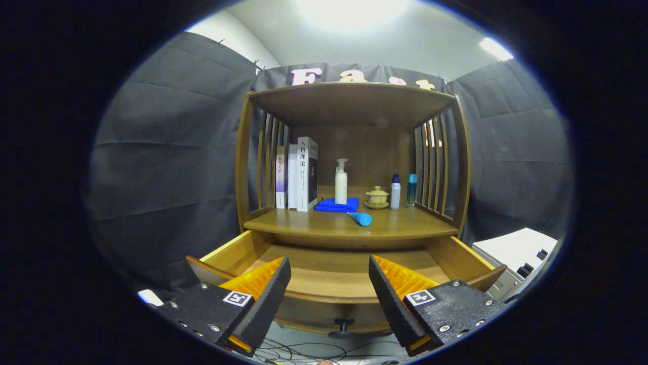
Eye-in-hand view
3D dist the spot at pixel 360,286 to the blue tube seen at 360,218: 185 mm.
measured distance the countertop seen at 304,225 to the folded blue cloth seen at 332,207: 169 mm.
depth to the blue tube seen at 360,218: 392 mm.
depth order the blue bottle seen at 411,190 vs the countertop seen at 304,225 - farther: The blue bottle.
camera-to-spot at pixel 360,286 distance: 284 mm.
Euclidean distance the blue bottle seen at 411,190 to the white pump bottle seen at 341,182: 258 mm.
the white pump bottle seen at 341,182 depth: 565 mm.
